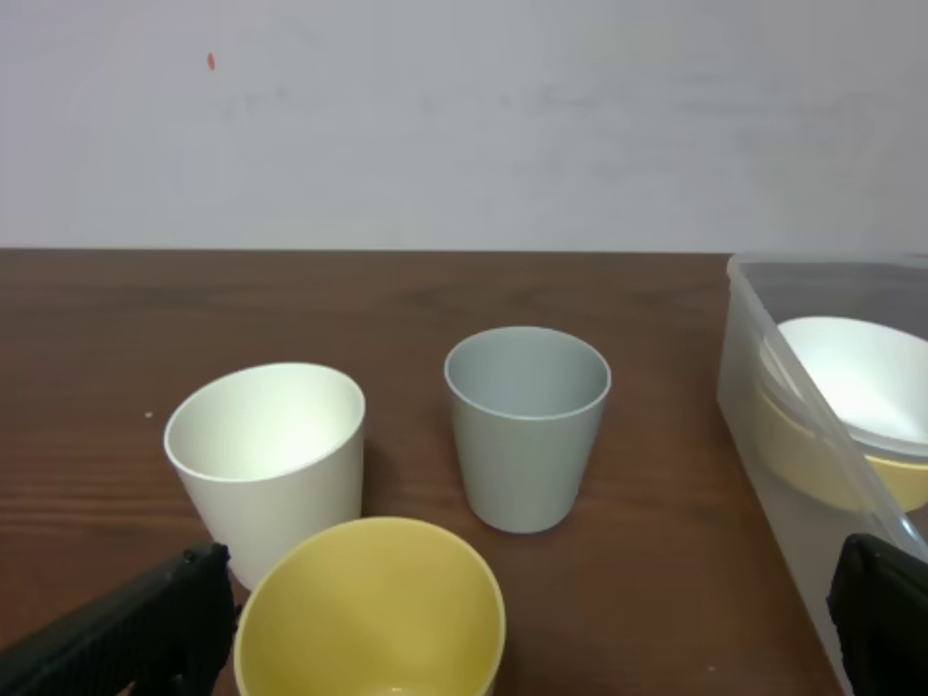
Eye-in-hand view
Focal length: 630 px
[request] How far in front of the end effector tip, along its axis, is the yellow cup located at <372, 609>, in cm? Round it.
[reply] 9 cm
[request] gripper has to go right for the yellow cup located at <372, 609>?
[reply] nope
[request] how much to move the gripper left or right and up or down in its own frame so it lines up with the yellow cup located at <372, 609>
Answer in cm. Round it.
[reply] left 5 cm and down 11 cm
